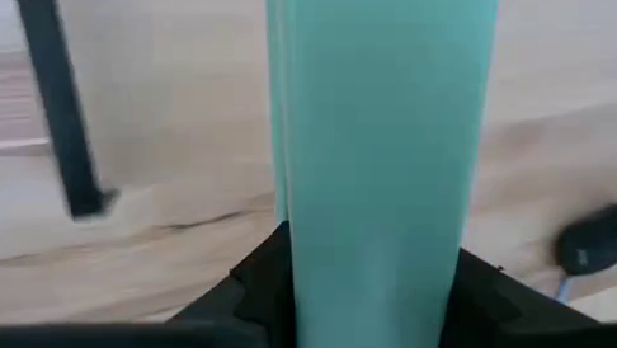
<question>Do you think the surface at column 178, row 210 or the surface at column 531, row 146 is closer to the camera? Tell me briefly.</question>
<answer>the surface at column 178, row 210</answer>
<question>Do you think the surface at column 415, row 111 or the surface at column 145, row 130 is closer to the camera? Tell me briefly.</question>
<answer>the surface at column 415, row 111</answer>
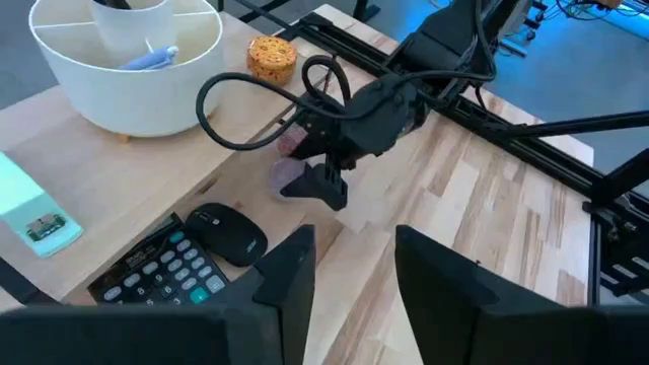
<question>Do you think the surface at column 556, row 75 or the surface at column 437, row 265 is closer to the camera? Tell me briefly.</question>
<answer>the surface at column 437, row 265</answer>
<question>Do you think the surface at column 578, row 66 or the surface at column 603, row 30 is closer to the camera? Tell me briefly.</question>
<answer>the surface at column 578, row 66</answer>
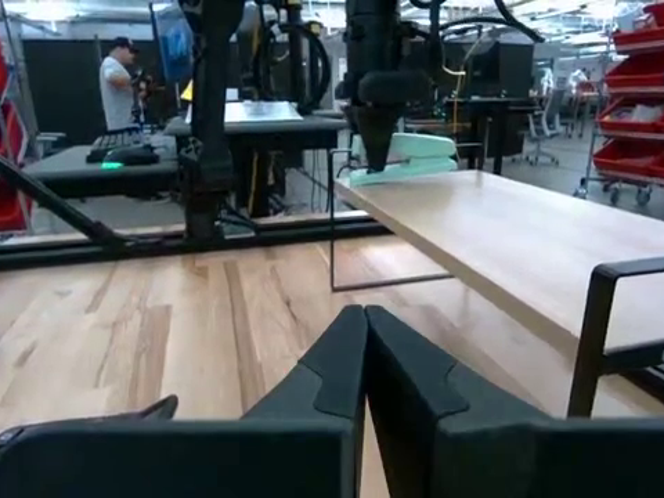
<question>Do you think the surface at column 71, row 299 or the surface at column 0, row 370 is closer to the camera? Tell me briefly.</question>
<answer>the surface at column 0, row 370</answer>
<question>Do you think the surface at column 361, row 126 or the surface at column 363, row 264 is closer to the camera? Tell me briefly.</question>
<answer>the surface at column 361, row 126</answer>
